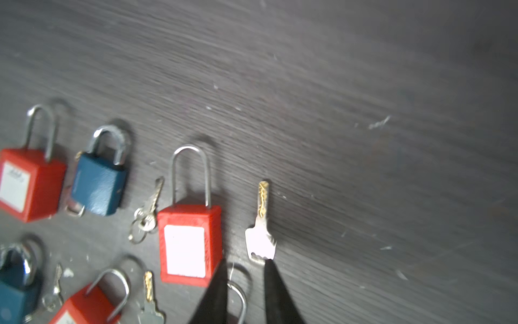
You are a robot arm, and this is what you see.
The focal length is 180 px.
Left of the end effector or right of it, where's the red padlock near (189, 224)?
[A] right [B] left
B
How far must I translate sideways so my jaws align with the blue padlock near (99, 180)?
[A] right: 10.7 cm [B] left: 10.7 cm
B
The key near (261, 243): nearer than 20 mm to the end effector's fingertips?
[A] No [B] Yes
A
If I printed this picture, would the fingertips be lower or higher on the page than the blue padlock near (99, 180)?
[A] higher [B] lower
B
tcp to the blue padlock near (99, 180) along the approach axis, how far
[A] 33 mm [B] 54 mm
B
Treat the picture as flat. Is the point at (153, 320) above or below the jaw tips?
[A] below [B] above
A
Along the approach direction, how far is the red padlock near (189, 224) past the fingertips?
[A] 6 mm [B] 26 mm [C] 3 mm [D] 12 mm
B
